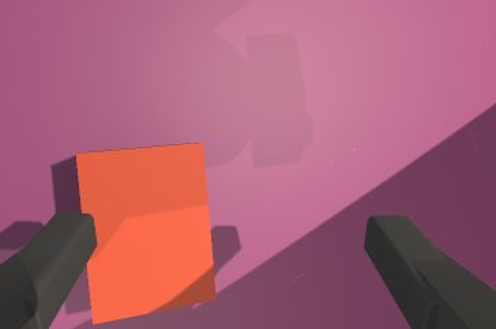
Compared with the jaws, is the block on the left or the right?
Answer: Left
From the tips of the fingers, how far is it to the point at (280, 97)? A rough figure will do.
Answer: 8 centimeters
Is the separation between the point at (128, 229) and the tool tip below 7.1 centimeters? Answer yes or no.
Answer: Yes
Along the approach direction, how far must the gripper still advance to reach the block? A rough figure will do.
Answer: 2 centimeters
